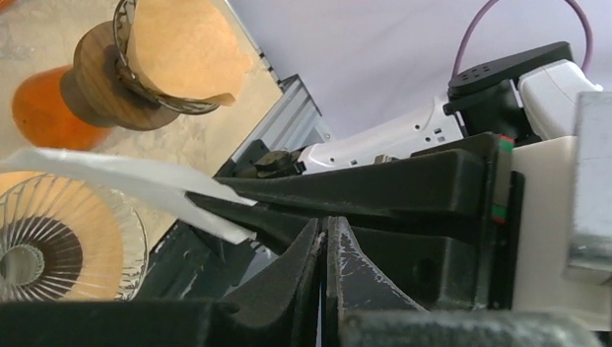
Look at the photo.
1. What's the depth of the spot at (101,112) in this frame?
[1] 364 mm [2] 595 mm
[1]
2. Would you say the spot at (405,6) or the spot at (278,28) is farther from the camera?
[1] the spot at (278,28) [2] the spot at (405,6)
[1]
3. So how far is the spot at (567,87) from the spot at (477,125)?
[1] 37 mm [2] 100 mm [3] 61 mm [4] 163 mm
[2]
